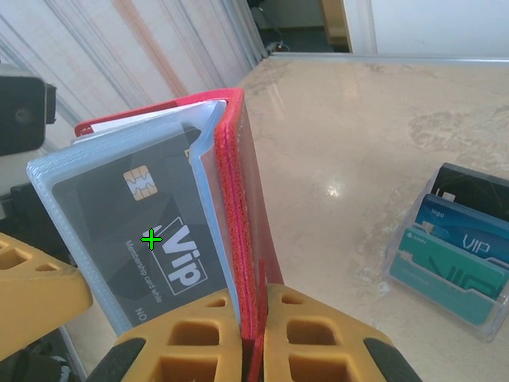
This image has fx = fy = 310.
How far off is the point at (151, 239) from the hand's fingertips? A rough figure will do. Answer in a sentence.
From the fingertips, the distance to the point at (151, 239) comes to 48 mm.
